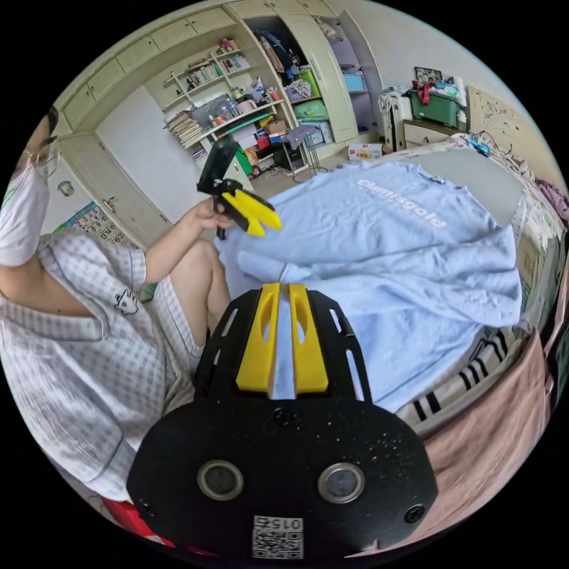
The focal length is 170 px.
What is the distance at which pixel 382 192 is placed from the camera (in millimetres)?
333

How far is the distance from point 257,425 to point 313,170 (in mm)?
1979

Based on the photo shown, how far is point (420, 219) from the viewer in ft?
0.831

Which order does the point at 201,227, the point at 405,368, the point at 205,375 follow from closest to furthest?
the point at 205,375
the point at 405,368
the point at 201,227

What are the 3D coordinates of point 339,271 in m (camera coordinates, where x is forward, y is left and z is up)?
(0.255, -0.084, 0.027)

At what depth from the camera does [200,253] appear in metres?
0.406

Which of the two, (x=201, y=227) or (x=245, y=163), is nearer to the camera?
(x=201, y=227)

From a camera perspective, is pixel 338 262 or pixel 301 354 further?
pixel 338 262

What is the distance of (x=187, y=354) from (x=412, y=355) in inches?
20.33

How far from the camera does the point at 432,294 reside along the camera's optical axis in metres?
0.183

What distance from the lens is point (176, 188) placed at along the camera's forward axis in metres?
1.691

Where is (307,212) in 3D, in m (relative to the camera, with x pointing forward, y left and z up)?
(0.369, -0.051, 0.179)

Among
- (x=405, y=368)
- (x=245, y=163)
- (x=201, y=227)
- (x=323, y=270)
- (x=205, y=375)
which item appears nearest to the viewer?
(x=205, y=375)

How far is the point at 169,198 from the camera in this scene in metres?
1.744

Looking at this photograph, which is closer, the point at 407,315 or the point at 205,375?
the point at 205,375

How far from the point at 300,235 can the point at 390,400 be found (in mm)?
318

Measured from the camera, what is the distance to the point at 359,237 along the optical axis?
11.06 inches

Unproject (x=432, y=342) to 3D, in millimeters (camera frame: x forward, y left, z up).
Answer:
(160, -187, -69)

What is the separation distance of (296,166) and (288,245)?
5.686 ft

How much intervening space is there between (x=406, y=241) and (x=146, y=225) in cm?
239.4

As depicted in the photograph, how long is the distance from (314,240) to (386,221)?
150 millimetres

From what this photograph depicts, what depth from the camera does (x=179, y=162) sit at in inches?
56.85

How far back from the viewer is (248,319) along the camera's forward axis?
89mm
